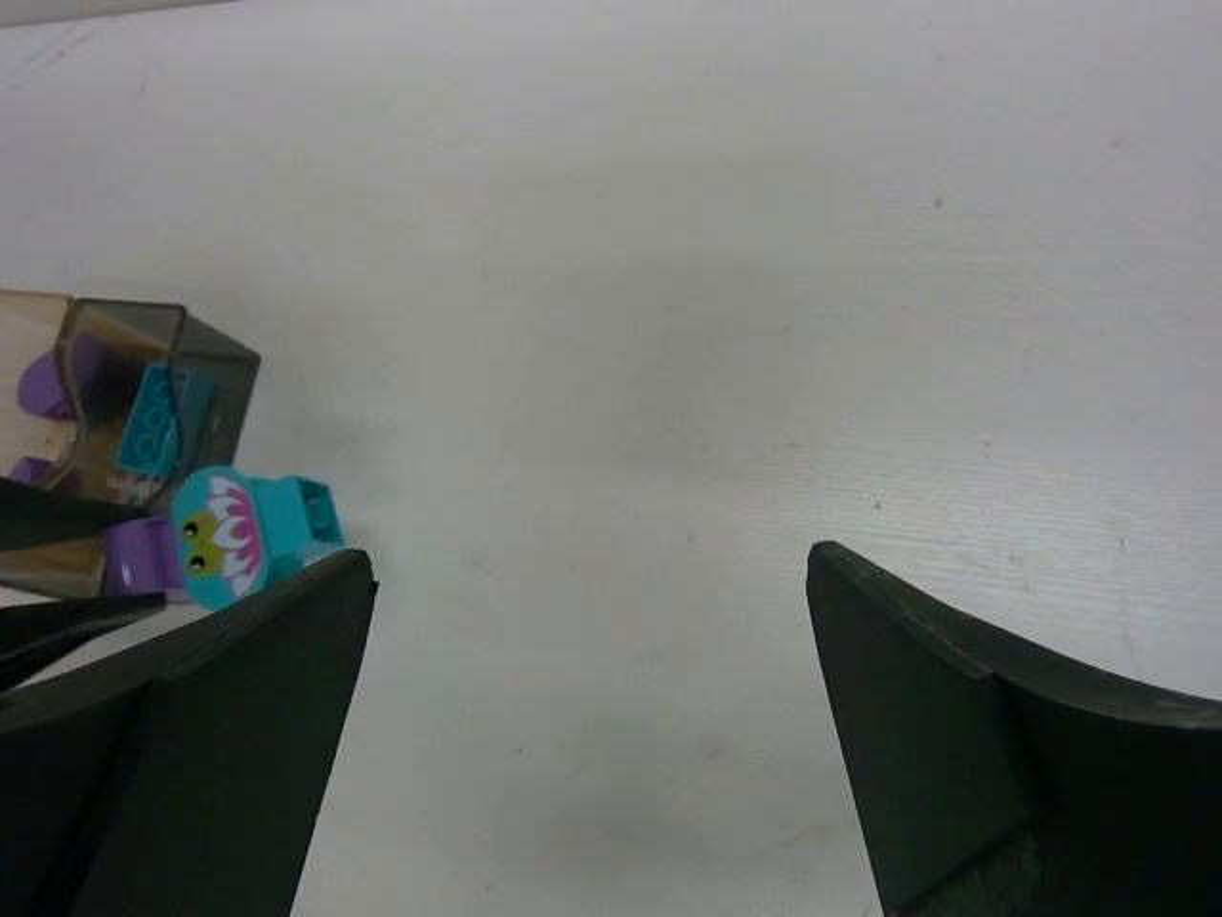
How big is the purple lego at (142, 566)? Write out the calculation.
Physical size ≈ 3.0 cm
Endpoints: (141, 520), (144, 593)
Size in the image = √((144 − 141)² + (593 − 520)²) = 73 px
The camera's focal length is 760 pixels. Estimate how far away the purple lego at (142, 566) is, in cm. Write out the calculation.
Depth = focal length × physical size / size in the image = 760 × 3.0 / 73 = 31.2 cm
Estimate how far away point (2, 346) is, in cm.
44.6
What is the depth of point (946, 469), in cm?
33.7
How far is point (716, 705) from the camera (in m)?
0.340
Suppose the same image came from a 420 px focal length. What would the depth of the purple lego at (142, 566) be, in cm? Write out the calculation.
Depth = focal length × physical size / size in the image = 420 × 3.0 / 73 = 17.3 cm
